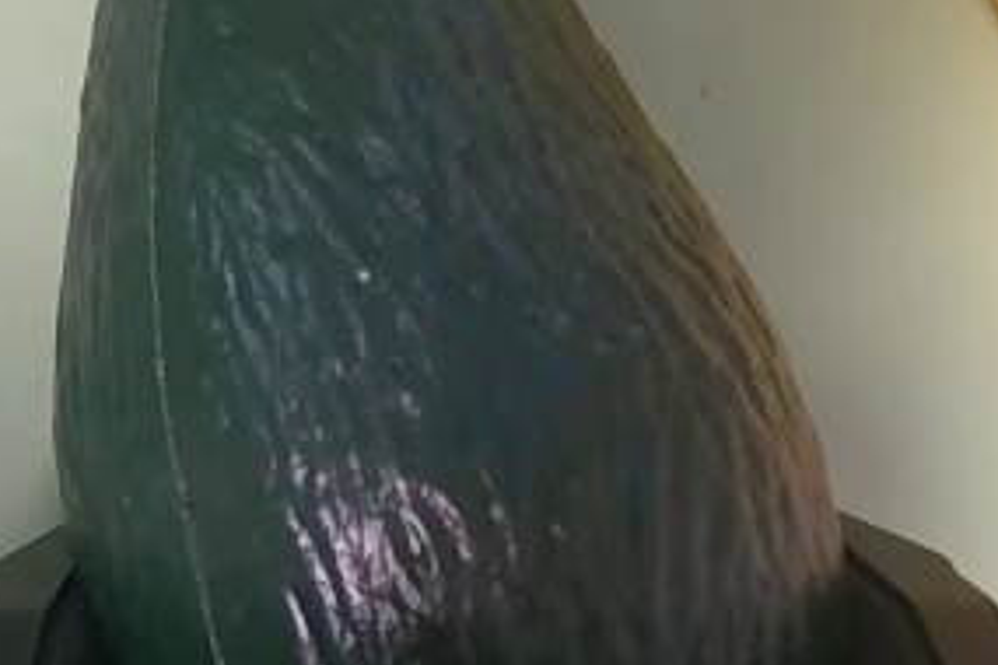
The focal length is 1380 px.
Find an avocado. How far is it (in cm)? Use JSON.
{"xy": [446, 495], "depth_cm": 8.9}
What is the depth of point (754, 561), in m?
0.095
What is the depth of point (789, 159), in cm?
14.6
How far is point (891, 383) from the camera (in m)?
0.156
